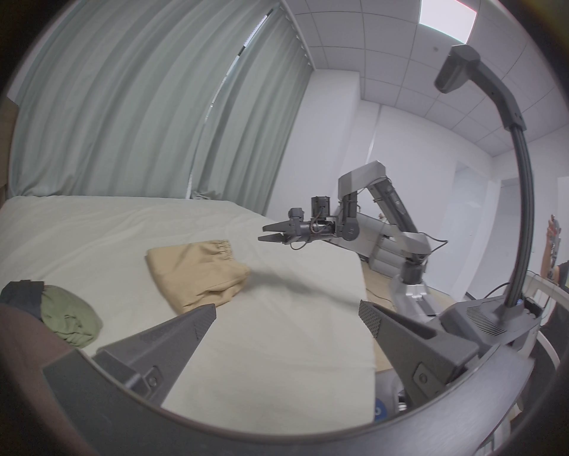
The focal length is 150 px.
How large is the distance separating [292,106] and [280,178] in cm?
111.0

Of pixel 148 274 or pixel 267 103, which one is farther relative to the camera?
pixel 267 103

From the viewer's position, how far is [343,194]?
410mm

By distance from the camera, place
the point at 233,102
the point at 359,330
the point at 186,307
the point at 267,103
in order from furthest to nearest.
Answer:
the point at 267,103 → the point at 233,102 → the point at 359,330 → the point at 186,307

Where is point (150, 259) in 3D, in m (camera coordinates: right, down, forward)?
(-0.362, 0.084, 0.330)

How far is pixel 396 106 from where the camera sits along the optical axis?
2.026 metres

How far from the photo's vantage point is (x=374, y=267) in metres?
2.224

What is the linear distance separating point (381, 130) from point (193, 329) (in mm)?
3407

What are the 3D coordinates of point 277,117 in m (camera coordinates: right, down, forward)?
(-0.092, -1.447, 1.743)

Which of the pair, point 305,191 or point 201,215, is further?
point 305,191

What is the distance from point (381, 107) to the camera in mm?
2183

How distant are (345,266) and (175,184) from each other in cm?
139.2

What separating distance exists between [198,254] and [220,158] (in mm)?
1242

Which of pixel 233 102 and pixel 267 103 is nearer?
pixel 233 102

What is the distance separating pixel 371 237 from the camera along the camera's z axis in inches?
99.77

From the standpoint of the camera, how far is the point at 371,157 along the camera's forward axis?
7.766ft

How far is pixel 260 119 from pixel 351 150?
1759mm

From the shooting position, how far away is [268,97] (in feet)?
4.785

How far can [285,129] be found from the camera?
2014 millimetres

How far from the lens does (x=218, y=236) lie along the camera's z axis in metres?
0.684

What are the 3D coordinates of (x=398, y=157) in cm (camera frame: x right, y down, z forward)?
(202.4, -126.2, 219.2)

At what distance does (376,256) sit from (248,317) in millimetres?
2462

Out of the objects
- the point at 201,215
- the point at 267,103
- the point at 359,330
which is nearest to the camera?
the point at 359,330
